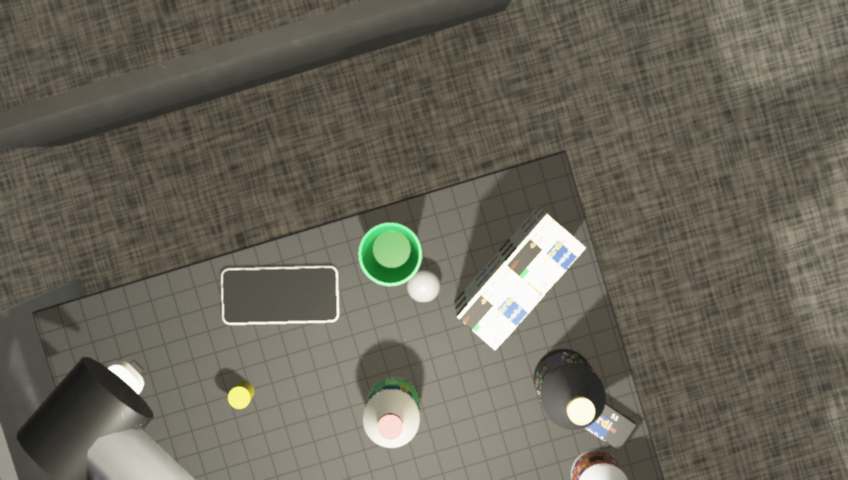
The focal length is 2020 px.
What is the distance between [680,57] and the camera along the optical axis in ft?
10.438

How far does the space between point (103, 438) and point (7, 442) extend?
34.3 cm

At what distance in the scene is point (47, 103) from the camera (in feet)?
7.605

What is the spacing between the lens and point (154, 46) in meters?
3.181

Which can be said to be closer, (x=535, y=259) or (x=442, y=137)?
(x=535, y=259)

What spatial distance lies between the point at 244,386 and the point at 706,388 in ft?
3.162

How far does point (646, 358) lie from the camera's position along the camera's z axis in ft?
10.525

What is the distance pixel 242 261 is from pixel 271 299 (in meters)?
0.061

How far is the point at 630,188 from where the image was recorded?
319.3cm

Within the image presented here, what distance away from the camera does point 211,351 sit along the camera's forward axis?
2.570 meters

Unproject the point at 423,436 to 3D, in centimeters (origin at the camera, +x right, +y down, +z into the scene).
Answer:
(-0.1, 25.1, 257.6)

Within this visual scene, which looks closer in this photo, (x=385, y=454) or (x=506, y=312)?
(x=506, y=312)

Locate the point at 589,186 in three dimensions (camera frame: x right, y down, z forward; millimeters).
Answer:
(262, -85, 3193)

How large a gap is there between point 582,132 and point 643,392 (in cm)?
42.5

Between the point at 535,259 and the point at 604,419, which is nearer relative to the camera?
the point at 535,259

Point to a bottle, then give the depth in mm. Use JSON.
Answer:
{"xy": [569, 389], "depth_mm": 2339}

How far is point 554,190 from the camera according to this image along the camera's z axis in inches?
100.72

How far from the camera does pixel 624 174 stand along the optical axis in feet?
10.472

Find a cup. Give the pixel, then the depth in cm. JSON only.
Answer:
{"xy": [390, 254], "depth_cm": 255.9}
